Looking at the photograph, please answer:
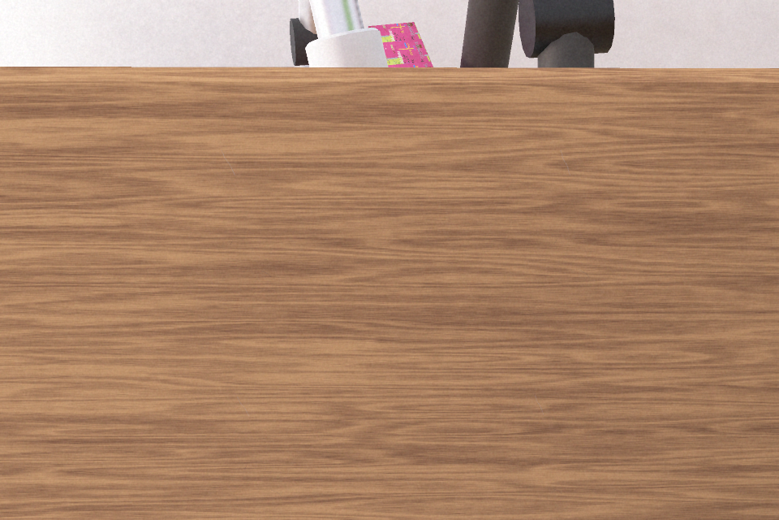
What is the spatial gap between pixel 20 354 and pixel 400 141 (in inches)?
15.16

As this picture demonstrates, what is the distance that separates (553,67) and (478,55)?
0.269 meters

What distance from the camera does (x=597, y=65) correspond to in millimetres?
2353

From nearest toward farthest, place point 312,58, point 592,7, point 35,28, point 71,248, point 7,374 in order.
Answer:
point 71,248, point 7,374, point 312,58, point 592,7, point 35,28

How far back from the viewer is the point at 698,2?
7.507 ft

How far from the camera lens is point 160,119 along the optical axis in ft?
3.796

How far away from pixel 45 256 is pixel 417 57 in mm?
708

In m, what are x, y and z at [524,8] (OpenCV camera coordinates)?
(0.140, -0.261, 1.599)

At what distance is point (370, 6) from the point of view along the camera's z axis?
2280mm

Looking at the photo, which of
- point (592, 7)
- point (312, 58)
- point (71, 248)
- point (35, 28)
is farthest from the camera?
point (35, 28)

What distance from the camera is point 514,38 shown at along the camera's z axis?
2.320 meters

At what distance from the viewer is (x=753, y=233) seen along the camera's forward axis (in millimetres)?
1238

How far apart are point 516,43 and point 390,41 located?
511mm

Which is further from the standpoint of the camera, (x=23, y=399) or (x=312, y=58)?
(x=312, y=58)

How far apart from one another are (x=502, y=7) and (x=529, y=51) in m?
0.180

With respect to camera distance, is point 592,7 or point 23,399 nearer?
point 23,399

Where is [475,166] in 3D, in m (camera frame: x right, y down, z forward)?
(0.067, -0.072, 1.190)

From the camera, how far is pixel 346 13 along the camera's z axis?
144.0 cm

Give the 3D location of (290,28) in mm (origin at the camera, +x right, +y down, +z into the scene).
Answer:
(-122, -285, 1899)

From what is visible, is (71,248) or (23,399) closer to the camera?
(71,248)

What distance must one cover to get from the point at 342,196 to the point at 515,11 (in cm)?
65.0

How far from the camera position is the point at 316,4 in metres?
1.444

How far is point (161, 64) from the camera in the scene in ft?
7.661
